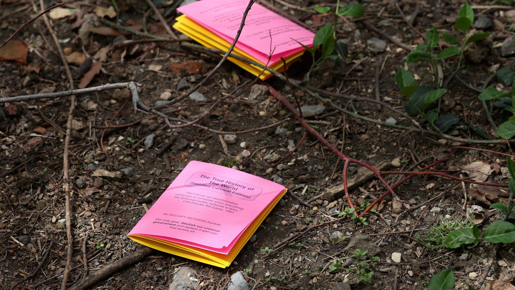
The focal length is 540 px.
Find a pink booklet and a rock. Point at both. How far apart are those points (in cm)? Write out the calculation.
Pink booklet: pixel (207, 209), depth ≈ 57.4 cm
Rock: pixel (363, 245), depth ≈ 53.1 cm
Gap across the image ≈ 15.8 cm
Depth gap = 57.4 − 53.1 = 4.3 cm
Distance = √(gap across the image² + depth gap²) = √(15.8² + 4.3²) = 16.4 cm
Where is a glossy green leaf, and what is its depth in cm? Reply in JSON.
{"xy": [491, 94], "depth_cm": 59.6}
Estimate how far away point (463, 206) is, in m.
0.561
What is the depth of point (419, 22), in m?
0.801
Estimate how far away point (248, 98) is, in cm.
71.7
